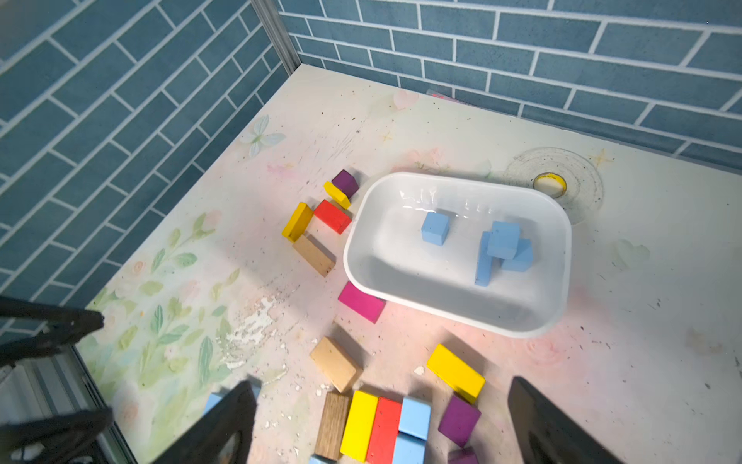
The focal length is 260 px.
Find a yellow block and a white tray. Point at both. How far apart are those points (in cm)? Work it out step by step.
Yellow block: at (446, 366), depth ≈ 28.8 cm
White tray: at (403, 269), depth ≈ 37.1 cm
Offset in the image plane ≈ 9.9 cm
Depth offset = 37.1 − 28.8 = 8.3 cm
Distance = √(offset in the image plane² + depth offset²) = √(9.9² + 8.3²) = 12.9 cm
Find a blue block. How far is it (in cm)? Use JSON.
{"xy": [506, 231], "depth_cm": 29.9}
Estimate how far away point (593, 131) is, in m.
0.411
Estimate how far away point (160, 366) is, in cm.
39.7
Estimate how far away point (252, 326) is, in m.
0.390
